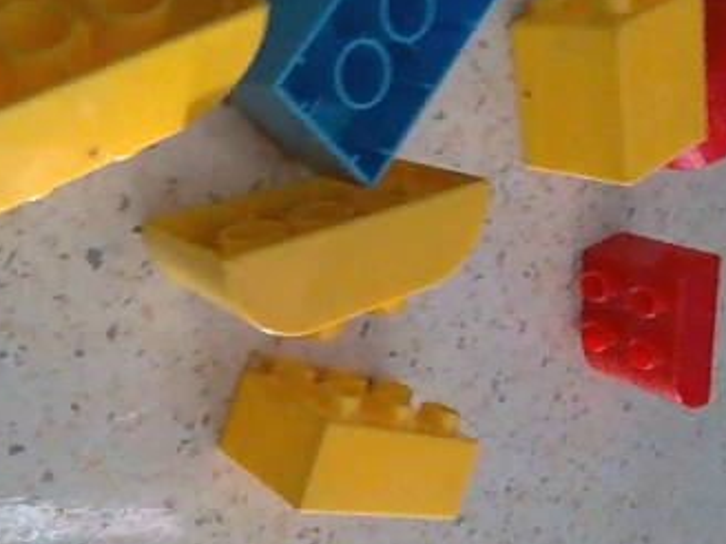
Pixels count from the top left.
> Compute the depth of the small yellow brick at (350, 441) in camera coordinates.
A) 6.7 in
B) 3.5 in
A) 6.7 in
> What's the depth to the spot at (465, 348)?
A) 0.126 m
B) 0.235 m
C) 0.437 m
B) 0.235 m
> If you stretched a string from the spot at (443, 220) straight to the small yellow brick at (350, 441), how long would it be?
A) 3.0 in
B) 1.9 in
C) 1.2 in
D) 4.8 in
B) 1.9 in
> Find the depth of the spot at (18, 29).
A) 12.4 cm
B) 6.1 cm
A) 12.4 cm
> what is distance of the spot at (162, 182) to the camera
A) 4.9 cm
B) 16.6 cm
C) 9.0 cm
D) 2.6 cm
B) 16.6 cm
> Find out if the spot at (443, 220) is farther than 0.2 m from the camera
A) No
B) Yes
A) No
